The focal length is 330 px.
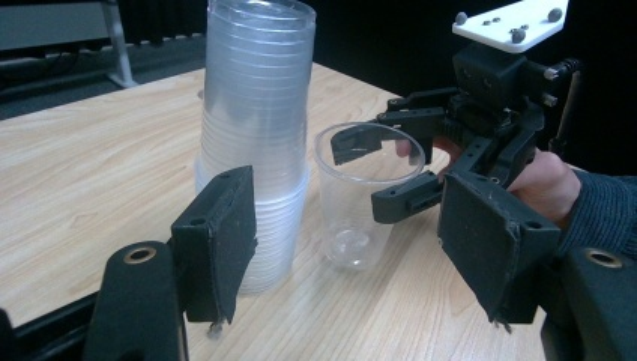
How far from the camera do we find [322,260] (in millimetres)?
272

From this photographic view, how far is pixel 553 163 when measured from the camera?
22.9 cm

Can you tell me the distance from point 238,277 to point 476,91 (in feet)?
0.66

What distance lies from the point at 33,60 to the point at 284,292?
2.19 m

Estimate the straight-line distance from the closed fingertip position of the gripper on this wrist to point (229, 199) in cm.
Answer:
4.4

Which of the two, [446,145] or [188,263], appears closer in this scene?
[188,263]

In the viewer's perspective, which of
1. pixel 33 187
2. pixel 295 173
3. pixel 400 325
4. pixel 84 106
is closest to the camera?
pixel 295 173

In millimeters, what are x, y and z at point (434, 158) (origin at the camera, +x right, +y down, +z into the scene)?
(153, -29, 429)

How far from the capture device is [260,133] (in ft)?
0.54

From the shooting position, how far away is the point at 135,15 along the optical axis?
78.71 inches

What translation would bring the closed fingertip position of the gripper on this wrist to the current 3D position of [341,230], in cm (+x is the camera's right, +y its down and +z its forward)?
(0.6, 2.7, 11.2)

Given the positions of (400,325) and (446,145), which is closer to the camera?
(400,325)

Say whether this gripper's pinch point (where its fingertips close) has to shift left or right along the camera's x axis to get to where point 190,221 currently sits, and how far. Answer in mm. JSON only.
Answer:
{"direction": "left", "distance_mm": 39}

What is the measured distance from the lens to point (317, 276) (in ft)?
0.85

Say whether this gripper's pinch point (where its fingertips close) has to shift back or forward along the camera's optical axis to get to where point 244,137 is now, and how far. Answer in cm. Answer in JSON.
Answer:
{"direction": "forward", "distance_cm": 5.2}

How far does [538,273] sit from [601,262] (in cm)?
1.1

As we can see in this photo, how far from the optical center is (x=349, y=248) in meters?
0.24

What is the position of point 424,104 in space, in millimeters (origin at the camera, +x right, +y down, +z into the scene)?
(82, -59, 253)

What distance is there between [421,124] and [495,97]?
2.03 inches

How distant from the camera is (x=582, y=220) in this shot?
251 millimetres

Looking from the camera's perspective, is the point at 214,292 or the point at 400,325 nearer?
the point at 214,292

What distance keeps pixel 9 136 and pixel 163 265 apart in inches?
15.44

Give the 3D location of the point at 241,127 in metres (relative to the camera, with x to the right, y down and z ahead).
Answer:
(-0.039, -0.027, 0.162)

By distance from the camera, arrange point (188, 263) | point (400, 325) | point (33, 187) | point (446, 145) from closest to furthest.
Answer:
1. point (188, 263)
2. point (400, 325)
3. point (446, 145)
4. point (33, 187)

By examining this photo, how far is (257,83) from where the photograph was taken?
0.15 meters

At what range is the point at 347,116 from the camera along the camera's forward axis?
0.49m

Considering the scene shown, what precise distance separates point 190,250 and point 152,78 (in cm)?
197.9
